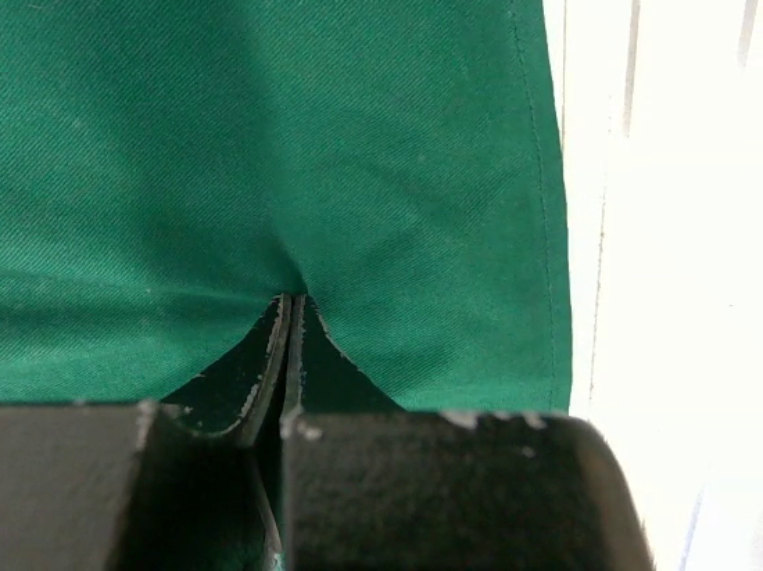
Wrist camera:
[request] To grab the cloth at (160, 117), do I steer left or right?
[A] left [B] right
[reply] A
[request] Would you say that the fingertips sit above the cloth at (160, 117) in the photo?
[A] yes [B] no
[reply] B
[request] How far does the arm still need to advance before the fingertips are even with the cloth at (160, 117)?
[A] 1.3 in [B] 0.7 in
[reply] B
